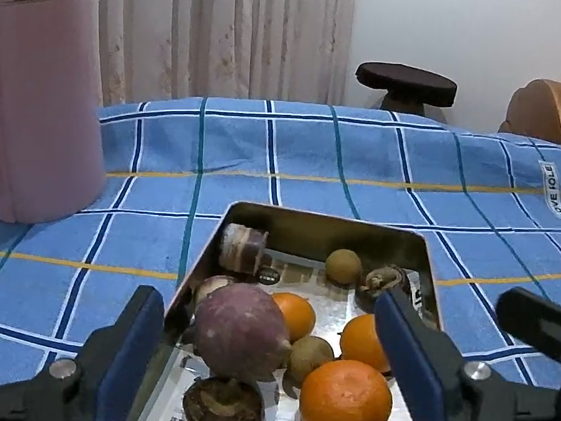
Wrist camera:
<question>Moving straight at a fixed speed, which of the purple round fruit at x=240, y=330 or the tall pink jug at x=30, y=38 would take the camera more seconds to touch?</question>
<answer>the tall pink jug</answer>
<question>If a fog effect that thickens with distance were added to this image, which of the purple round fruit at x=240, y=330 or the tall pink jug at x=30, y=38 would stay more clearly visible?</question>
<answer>the purple round fruit</answer>
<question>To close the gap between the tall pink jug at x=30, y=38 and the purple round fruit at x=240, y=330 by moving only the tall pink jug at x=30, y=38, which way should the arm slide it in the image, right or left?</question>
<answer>right</answer>
